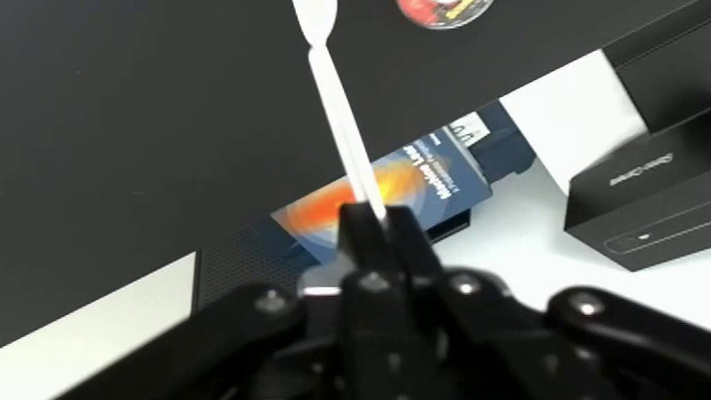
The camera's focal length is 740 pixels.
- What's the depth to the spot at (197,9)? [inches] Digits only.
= 18.8
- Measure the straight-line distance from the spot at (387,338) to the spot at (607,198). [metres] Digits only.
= 0.782
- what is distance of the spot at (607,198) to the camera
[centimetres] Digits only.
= 84.4
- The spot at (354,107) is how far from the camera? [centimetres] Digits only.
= 55.0
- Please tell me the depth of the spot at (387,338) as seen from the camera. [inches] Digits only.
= 4.2
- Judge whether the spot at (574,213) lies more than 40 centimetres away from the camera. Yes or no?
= yes
